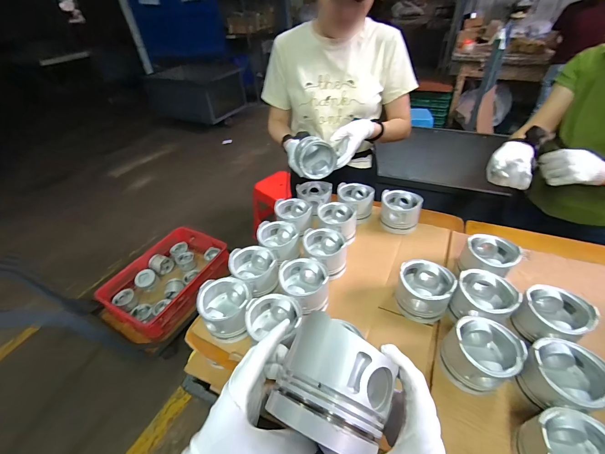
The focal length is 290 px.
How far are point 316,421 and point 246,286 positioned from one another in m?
0.371

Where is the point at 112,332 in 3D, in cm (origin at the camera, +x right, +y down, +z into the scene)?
(-99.5, 55.2, 151.4)

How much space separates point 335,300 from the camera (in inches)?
25.35

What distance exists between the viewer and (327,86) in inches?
35.13

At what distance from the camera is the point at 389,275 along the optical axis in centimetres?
69.6

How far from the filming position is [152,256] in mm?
1685

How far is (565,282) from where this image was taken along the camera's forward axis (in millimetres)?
637

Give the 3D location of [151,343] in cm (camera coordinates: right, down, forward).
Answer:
(-72.9, 56.0, 139.7)

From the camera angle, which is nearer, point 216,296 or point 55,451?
point 216,296

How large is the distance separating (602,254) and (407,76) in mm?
690

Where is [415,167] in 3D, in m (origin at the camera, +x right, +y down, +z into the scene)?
(0.776, -0.408, 1.984)

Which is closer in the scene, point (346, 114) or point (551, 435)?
point (551, 435)

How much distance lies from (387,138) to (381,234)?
365 mm

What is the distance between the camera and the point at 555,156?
70.6 cm

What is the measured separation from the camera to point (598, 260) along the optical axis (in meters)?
0.710

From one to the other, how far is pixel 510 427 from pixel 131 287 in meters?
1.669

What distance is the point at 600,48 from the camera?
78.5 cm

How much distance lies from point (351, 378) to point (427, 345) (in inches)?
15.32

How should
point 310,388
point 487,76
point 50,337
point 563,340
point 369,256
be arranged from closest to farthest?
point 310,388 < point 563,340 < point 369,256 < point 50,337 < point 487,76

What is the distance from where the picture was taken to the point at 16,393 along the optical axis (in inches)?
55.72

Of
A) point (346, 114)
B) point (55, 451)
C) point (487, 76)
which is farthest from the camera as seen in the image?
point (487, 76)

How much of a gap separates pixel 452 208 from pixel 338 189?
2.592ft

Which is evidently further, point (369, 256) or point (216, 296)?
point (369, 256)
